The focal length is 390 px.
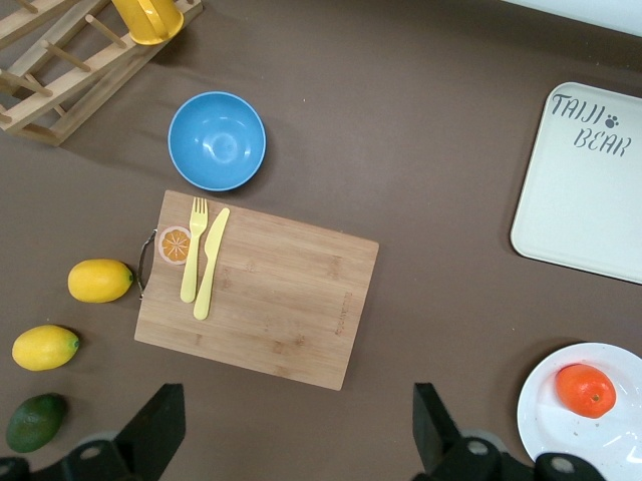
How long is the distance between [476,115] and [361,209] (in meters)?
0.224

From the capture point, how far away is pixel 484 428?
2.030 feet

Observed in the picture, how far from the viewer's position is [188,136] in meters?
0.555

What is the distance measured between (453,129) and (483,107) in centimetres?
5.4

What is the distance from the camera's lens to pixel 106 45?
575mm

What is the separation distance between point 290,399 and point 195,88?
50.0 centimetres

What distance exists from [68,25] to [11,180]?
247 millimetres

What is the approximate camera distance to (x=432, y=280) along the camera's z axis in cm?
60.0

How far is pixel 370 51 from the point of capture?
575 millimetres

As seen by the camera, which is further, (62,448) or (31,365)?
(62,448)

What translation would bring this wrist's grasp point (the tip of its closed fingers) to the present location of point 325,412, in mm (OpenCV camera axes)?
(12, 204, 450)

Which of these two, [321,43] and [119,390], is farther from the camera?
[119,390]

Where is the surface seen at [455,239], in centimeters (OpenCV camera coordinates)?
(20.2, -0.7, 59.5)

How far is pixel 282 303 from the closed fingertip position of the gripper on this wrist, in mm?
431

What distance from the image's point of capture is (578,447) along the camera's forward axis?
61.2cm

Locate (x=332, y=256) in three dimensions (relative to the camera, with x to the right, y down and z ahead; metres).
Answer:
(0.012, 0.017, 0.585)

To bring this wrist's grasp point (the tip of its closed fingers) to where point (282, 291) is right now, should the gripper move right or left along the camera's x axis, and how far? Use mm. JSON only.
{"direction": "left", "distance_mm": 53}

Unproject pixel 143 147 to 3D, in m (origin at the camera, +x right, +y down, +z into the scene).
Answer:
(-0.273, -0.147, 0.586)

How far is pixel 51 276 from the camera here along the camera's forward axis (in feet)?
1.967

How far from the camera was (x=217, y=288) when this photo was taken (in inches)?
23.20

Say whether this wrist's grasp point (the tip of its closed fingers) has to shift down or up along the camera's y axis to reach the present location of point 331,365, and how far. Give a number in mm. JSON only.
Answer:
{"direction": "down", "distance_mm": 124}

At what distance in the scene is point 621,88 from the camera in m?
0.578

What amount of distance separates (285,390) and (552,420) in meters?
0.424

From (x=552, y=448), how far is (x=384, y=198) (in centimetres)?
47.4
